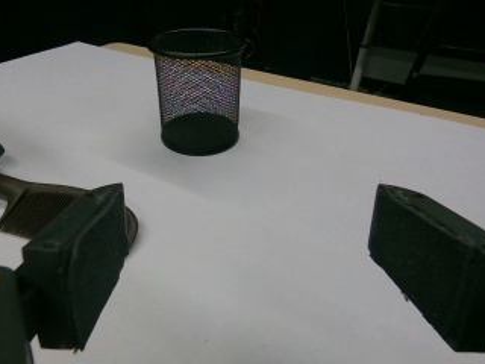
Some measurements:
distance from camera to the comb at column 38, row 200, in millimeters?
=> 256 millimeters
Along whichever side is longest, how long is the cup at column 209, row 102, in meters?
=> 0.123 meters
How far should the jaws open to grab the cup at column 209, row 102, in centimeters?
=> 7.4 centimeters
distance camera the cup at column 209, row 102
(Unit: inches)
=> 11.4 inches
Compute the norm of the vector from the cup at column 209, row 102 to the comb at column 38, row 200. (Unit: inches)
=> 6.4 inches
